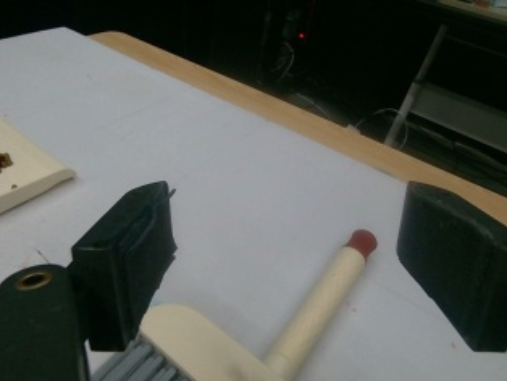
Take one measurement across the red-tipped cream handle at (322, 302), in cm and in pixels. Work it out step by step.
Physical size ≈ 2.3 cm
Edges: (308, 293), (336, 312)
Size in the image = √((336 - 308)² + (312 - 293)²) = 34 px
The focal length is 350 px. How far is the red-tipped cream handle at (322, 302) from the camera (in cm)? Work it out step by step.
Distance from the camera = focal length · physical size / size in the image = 350 · 2.3 / 34 = 23.7 cm
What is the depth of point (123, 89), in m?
0.442
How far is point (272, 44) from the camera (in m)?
1.757
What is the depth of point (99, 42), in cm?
58.0
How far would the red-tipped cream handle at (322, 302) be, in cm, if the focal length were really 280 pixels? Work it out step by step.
Distance from the camera = focal length · physical size / size in the image = 280 · 2.3 / 34 = 18.9 cm
